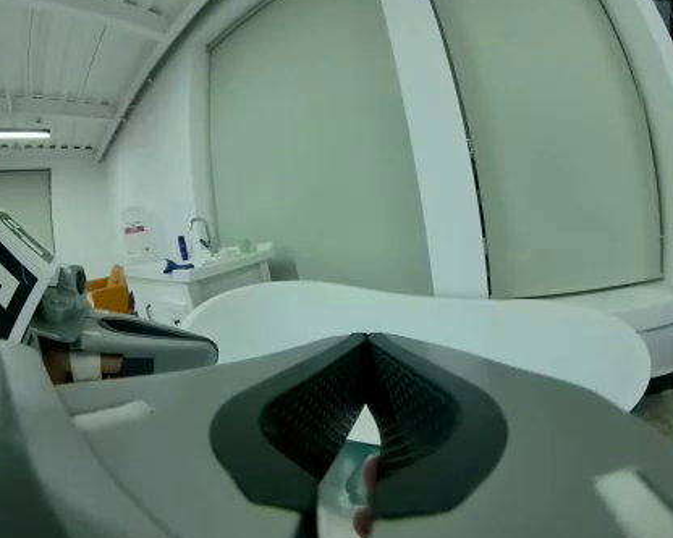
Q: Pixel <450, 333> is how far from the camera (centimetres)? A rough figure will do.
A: around 81 centimetres
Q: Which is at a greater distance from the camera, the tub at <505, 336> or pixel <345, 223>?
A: pixel <345, 223>
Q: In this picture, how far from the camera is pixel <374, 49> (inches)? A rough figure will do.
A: around 32 inches
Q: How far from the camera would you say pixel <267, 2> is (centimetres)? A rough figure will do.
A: around 102 centimetres
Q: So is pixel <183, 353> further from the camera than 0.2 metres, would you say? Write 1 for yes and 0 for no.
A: 0
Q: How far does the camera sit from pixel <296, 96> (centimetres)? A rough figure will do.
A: around 109 centimetres
